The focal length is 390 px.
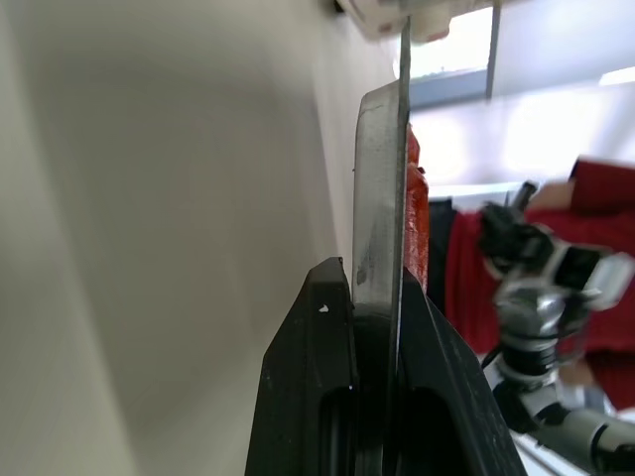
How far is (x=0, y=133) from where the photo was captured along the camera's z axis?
8.5 cm

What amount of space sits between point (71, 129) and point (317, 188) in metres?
0.186

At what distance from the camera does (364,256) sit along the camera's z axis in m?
0.070

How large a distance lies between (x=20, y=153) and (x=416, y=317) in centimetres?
9.4

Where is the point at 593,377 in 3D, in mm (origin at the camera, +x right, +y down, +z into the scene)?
(624, 311, 872)

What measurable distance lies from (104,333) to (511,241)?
32.9cm

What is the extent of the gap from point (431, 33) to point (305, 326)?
0.344 metres

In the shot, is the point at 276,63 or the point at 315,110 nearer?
the point at 276,63

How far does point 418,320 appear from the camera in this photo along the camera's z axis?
70mm

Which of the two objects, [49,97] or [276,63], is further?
[276,63]

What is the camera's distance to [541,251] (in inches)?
13.33

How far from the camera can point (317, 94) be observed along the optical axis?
289mm

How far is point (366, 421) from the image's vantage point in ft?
0.206

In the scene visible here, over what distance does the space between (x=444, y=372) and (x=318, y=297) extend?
0.026 meters

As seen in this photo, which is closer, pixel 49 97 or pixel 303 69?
pixel 49 97

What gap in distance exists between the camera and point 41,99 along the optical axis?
0.094m

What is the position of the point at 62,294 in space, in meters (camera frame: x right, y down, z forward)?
(-0.063, 0.013, 0.096)

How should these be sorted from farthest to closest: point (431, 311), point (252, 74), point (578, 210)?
point (578, 210) → point (252, 74) → point (431, 311)

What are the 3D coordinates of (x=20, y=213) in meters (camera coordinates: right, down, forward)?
(-0.068, -0.006, 0.088)

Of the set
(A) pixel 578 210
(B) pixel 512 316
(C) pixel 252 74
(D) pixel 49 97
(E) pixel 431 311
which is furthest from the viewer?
(A) pixel 578 210

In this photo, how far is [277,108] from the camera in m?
0.222

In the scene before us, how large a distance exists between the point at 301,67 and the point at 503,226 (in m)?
0.221

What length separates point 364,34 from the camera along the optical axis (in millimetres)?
340
